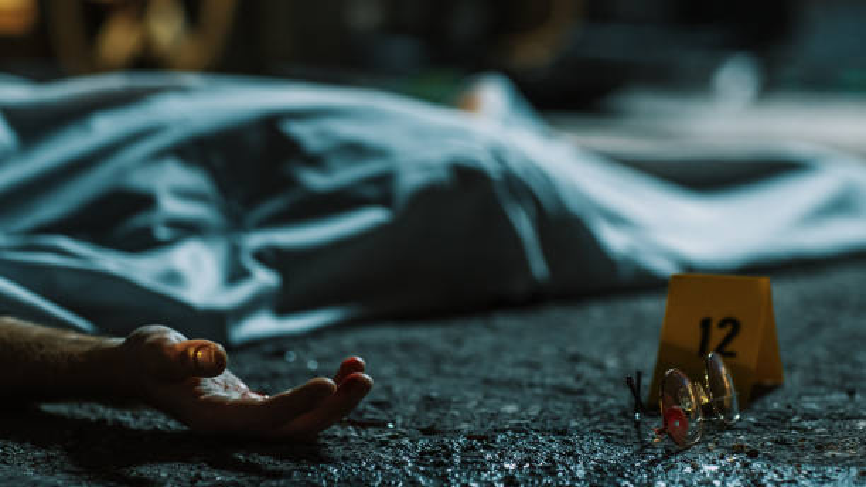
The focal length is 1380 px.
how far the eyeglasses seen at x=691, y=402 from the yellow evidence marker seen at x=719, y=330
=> About 0.14 m.
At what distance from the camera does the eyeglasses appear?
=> About 1.07 m.
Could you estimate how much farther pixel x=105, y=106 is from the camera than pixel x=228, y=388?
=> About 0.49 m.
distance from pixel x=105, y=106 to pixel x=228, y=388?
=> About 0.61 m.
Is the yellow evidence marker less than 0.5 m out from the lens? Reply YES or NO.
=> NO.
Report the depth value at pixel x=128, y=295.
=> About 1.38 m.
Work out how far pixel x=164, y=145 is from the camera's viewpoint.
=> About 1.53 m.
